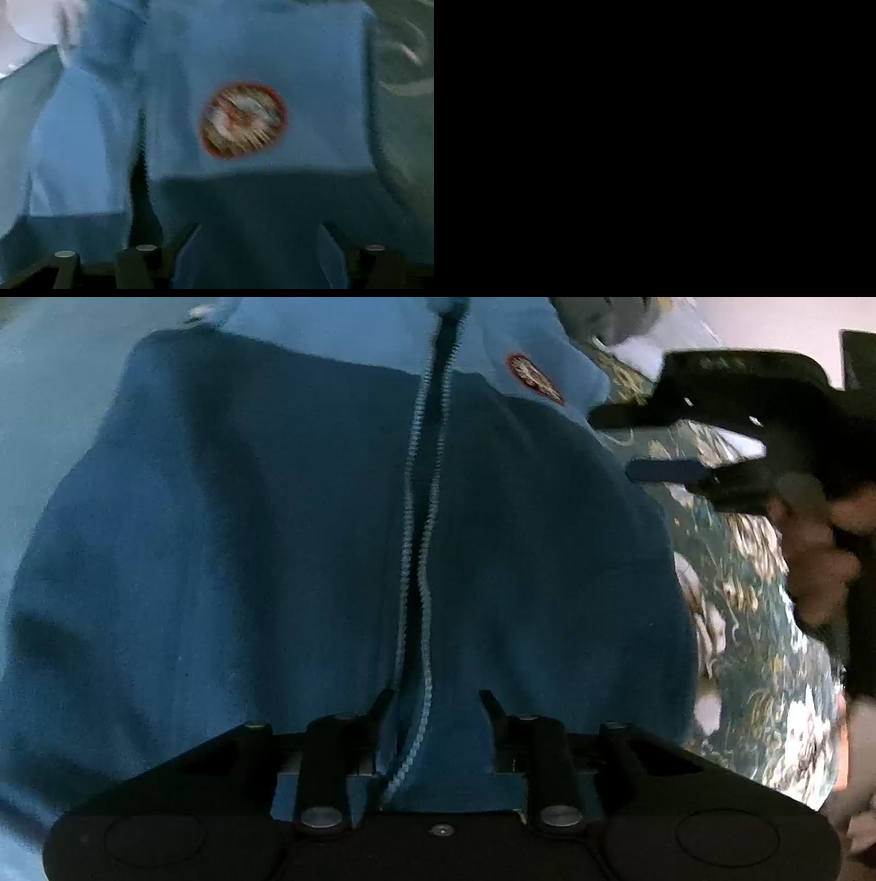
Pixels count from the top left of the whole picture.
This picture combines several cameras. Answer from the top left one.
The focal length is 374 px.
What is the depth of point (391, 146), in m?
0.222
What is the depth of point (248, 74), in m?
0.244
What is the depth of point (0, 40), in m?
0.411
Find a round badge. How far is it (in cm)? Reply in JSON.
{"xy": [243, 119], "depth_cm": 23.8}
